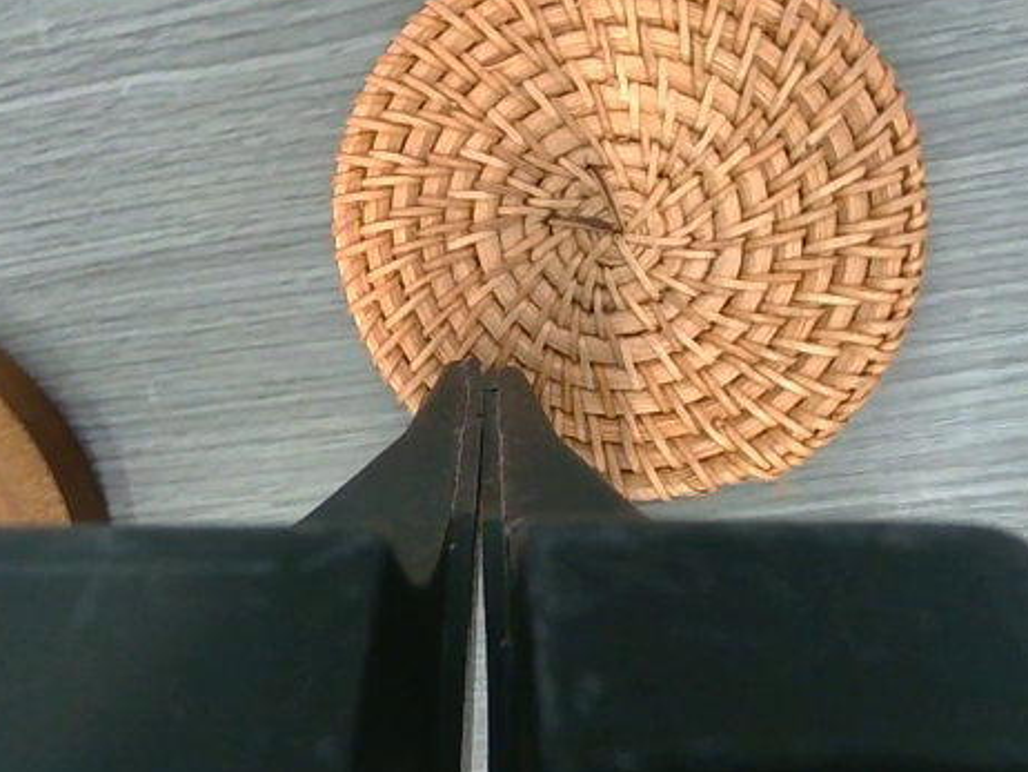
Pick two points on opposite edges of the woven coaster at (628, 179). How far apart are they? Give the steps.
Actual size ≈ 9.3 cm
Edges: (366, 89), (909, 312)
Size in the image = √((909 − 366)² + (312 − 89)²) = 587 px
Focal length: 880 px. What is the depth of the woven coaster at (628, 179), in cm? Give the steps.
Depth = focal length × actual size / size in the image = 880 × 9.3 / 587 = 13.9 cm
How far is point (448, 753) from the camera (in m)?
0.072
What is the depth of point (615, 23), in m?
0.138
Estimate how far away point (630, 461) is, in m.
0.146
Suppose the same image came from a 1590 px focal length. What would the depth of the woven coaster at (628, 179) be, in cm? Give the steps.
Depth = focal length × actual size / size in the image = 1590 × 9.3 / 587 = 25.2 cm
